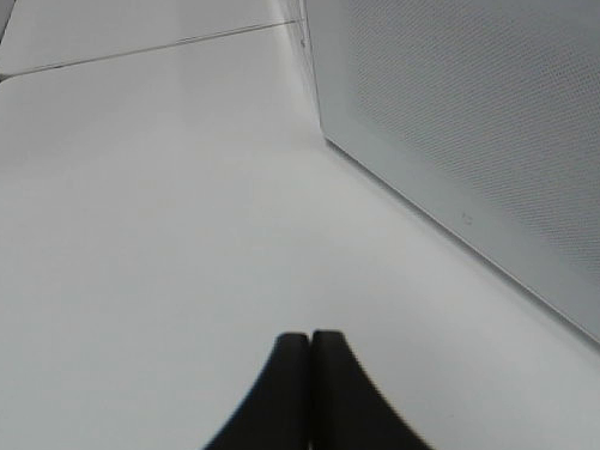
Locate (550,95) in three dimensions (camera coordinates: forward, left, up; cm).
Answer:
(29.7, -12.6, 6.5)

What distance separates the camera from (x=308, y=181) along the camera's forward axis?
0.513 meters

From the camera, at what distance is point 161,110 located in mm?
613

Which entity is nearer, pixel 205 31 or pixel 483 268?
pixel 483 268

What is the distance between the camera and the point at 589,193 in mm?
309

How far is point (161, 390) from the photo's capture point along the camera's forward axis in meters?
0.401

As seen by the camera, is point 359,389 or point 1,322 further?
point 1,322

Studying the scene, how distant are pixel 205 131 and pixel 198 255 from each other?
0.157 meters

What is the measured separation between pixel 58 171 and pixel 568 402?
1.552 feet

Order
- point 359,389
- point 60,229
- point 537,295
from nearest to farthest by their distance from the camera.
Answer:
point 359,389 < point 537,295 < point 60,229

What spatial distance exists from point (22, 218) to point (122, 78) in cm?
20.9

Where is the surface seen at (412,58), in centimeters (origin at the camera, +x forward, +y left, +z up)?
(37.6, -7.2, 10.6)

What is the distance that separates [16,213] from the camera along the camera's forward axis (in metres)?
0.539

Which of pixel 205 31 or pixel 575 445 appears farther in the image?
pixel 205 31

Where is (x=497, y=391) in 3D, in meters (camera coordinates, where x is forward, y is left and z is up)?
(0.367, -0.122, -0.103)

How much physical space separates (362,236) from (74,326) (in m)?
0.228

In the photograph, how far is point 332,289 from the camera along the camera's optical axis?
17.12 inches

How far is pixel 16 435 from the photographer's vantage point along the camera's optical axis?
395 millimetres

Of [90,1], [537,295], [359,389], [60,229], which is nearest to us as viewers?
[359,389]

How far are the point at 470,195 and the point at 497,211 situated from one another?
24mm

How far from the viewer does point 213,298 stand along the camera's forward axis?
44.5 centimetres

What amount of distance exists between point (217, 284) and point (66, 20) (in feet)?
1.637

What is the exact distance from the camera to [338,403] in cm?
8.8
